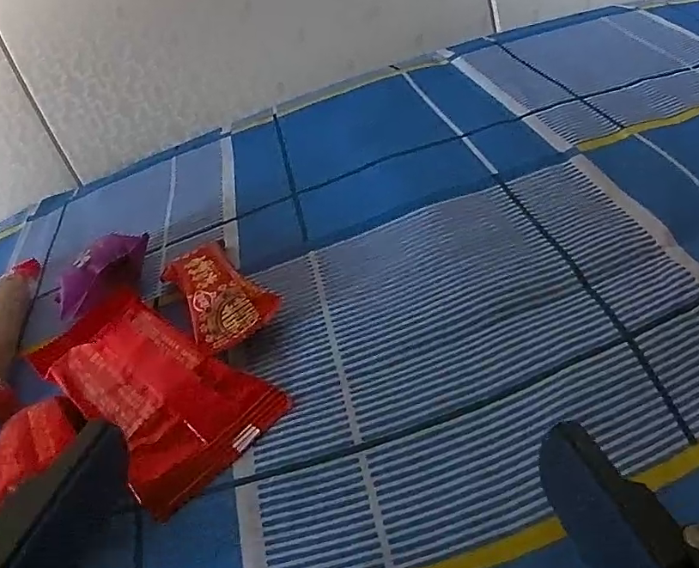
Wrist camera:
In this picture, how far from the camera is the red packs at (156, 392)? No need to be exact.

roughly 18 cm

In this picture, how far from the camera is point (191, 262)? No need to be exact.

roughly 23 cm

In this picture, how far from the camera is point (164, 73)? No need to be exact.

roughly 38 cm

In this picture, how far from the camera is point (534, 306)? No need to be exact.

roughly 18 cm

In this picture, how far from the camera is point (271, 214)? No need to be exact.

roughly 27 cm

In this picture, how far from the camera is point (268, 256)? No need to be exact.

roughly 24 cm

